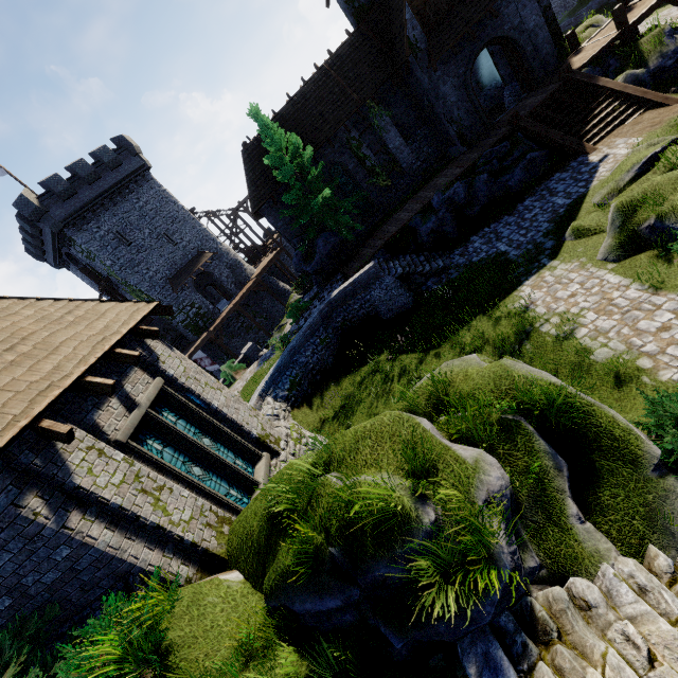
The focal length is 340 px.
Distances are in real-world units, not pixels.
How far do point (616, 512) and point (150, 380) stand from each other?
964 centimetres

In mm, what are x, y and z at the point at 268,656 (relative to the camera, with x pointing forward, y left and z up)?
(4707, 978, -4405)

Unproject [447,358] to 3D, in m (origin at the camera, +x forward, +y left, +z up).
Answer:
(12.03, -3.85, -0.70)

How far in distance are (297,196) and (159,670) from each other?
19.5 metres

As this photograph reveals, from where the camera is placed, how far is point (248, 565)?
249 inches

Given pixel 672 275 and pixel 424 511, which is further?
pixel 672 275

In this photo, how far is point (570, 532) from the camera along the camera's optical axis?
477cm

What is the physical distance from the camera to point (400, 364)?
43.2 ft

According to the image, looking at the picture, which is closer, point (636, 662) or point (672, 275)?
point (636, 662)

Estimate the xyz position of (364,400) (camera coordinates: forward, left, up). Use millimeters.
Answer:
(13617, -1043, -2489)

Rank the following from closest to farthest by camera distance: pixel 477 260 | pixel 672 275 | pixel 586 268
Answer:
pixel 672 275 < pixel 586 268 < pixel 477 260

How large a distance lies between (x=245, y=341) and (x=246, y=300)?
4702mm

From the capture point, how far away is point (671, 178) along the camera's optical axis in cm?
923

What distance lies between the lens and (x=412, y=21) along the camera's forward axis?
1720cm

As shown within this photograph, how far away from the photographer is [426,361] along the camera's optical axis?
501 inches

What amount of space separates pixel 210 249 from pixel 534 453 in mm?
36379

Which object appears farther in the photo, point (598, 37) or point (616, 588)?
point (598, 37)

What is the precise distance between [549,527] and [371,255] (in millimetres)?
15850

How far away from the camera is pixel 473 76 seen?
25812 millimetres

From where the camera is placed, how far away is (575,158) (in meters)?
15.3

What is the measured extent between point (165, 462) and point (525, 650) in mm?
6746

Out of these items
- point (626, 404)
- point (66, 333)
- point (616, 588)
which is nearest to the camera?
point (616, 588)

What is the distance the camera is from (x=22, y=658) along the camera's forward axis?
450 cm
